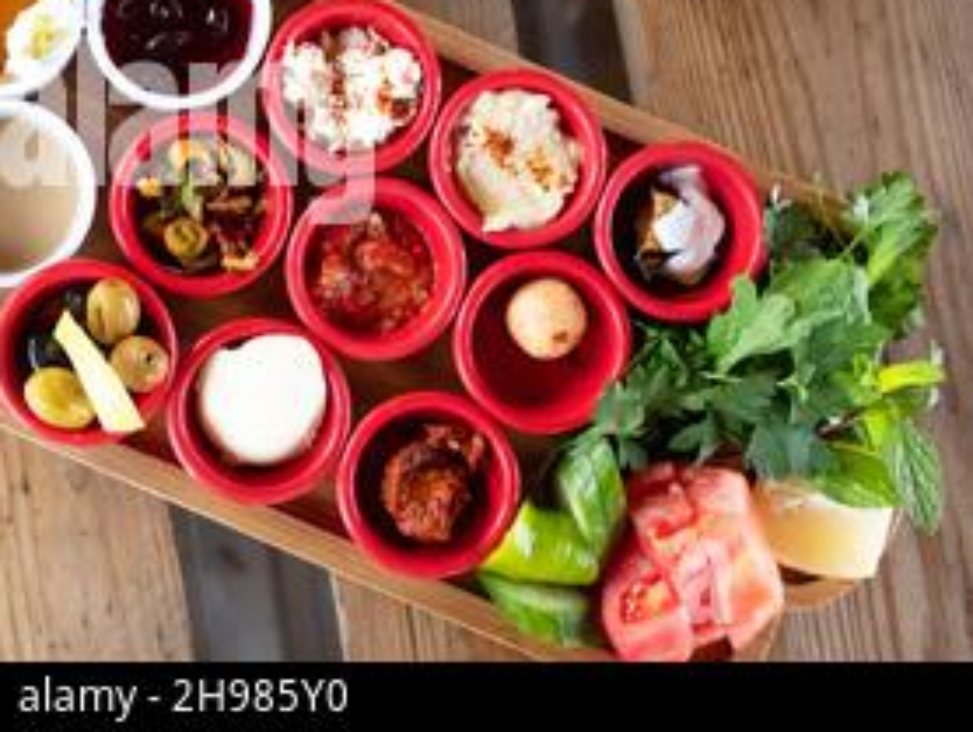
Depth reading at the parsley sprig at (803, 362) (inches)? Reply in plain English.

29.0 in or so.

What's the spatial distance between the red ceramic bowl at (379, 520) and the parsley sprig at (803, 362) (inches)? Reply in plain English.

Around 5.8 in.

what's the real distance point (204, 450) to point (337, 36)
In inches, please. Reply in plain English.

5.8 in or so.

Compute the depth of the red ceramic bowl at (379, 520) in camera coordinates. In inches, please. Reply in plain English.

The camera is 30.8 in from the red ceramic bowl at (379, 520).

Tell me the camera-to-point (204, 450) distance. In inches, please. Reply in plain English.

I'd say 30.6 in.

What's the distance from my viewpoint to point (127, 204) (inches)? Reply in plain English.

Close to 30.7 in.

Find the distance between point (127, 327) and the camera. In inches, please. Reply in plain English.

That's 30.5 in.

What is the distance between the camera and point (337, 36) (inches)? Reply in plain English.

Around 31.5 in.

